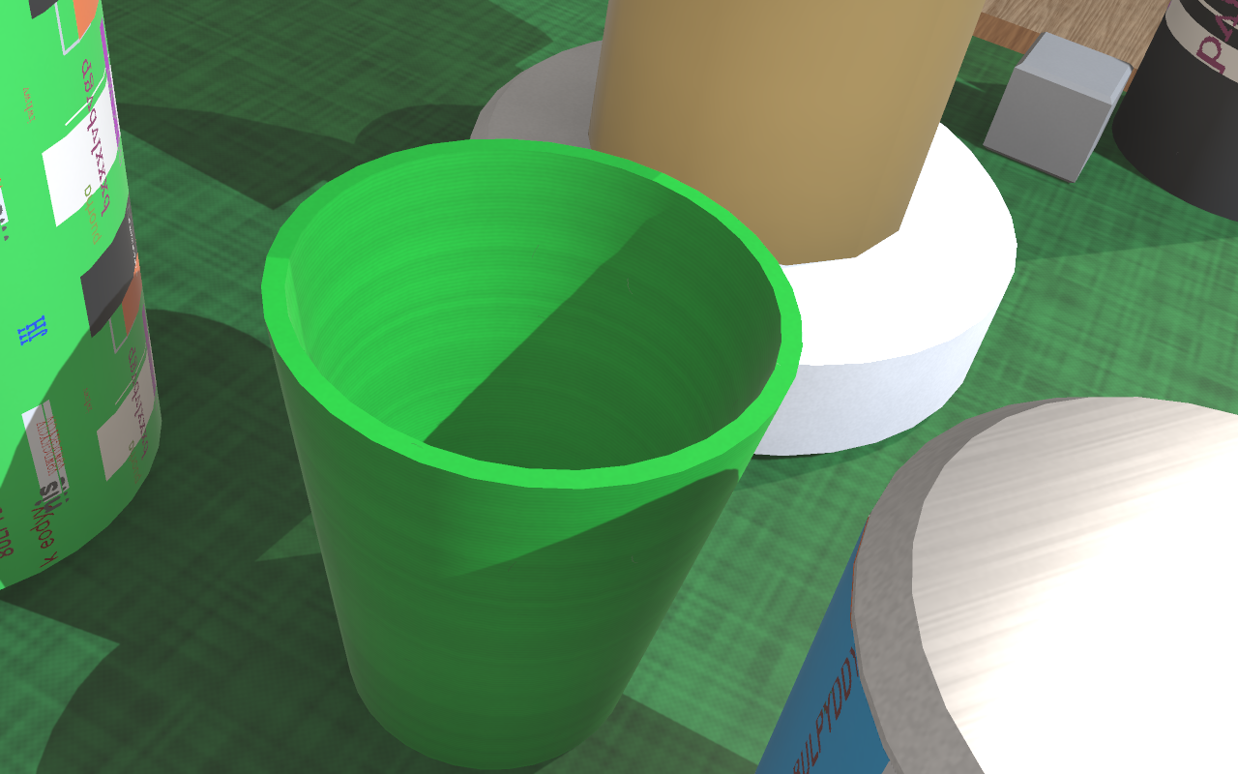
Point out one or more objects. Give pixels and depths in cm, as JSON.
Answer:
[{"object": "cube", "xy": [1057, 105], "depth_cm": 36.9}]

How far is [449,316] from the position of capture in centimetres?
20.9

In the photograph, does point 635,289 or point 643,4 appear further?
point 643,4

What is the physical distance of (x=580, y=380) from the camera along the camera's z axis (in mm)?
219

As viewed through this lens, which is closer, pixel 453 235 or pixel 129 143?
pixel 453 235

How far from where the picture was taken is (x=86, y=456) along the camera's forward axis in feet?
0.696

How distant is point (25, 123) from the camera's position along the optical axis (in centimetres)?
16.9

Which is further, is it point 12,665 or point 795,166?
point 795,166

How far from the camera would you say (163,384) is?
262 mm

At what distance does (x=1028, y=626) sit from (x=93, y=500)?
6.74 inches

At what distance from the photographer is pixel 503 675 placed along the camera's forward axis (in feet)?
0.597

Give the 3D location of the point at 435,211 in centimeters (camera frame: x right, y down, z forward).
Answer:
(-2.9, -2.8, 19.6)

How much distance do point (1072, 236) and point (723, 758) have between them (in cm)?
21.2

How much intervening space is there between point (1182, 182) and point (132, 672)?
329mm

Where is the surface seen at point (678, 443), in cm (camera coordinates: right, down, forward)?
(1.0, 1.0, 20.7)

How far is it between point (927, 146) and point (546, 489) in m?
0.158

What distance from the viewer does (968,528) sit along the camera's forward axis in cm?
11.4

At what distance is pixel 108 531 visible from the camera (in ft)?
0.764
